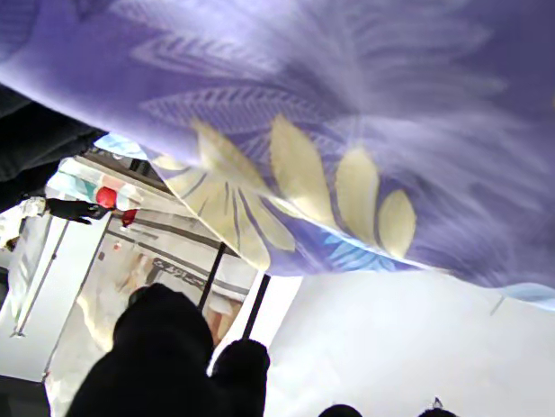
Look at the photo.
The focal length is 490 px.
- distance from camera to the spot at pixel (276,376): 89.9 cm.
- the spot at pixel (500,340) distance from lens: 62.6 cm.
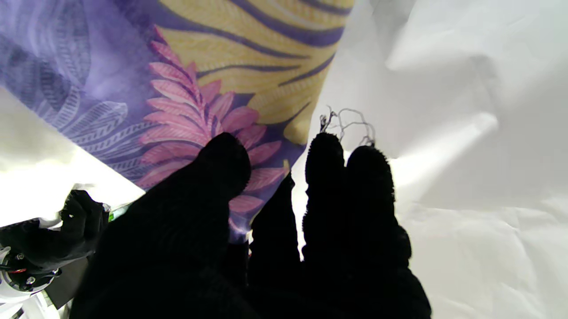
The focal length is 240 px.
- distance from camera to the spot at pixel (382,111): 61.4 cm.
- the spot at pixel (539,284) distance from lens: 44.4 cm.
